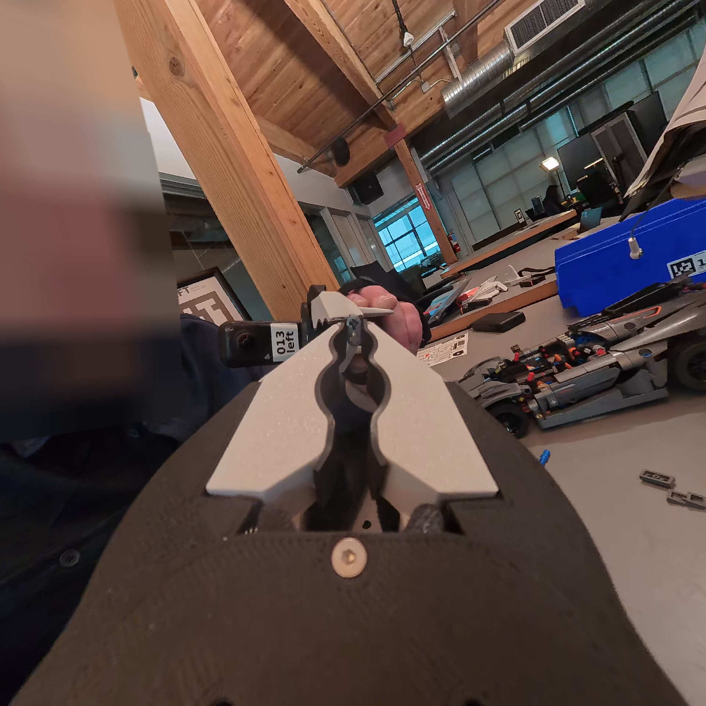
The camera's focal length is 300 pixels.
Measured in 3D, the distance from the spot at column 492, row 58 to the spot at column 563, row 393 is 5.04 m.
The spot at column 492, row 58 is at a depth of 3.54 m.
The camera is separated from the spot at column 450, row 243 by 4.88 m.
Behind the spot at column 13, row 691, at a greater camera distance, sits the spot at column 605, row 18, by 3.54 m.
Of the spot at column 563, row 393 and the spot at column 225, row 31, the lower depth value goes to the spot at column 563, row 393.
From the lens, the spot at column 261, row 348 is about 0.29 m away.
Straight-line distance, the spot at column 225, row 31 to the spot at column 13, row 691: 3.82 m.
